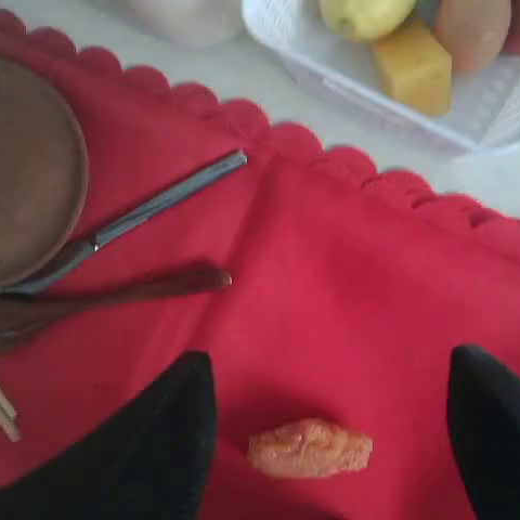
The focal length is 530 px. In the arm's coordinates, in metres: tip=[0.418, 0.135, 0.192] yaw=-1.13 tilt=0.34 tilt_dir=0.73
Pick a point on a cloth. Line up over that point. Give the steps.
Cloth: pixel (360, 282)
Going straight down, the gripper lands at: (353, 285)
Error right in the image ≈ 0.004 m
Error up in the image ≈ 0.002 m
Image right, in the arm's axes = (cos(yaw), sin(yaw)) = (cos(-1.13), sin(-1.13)) = (0.427, -0.904)
Image up, in the arm's axes = (-sin(yaw), cos(yaw)) = (0.904, 0.427)
Move = error right × image right + error up × image up = 0.004 × (0.427, -0.904) + 0.002 × (0.904, 0.427) = (0.004, -0.003) m
New position = tip + move = (0.418, 0.135) + (0.004, -0.003) = (0.422, 0.132) m
Length of the move = √(0.004² + (-0.003)²) = 0.005 m
Lined up before the move (within 0.02 m)? 0.005 < 0.02, so yes
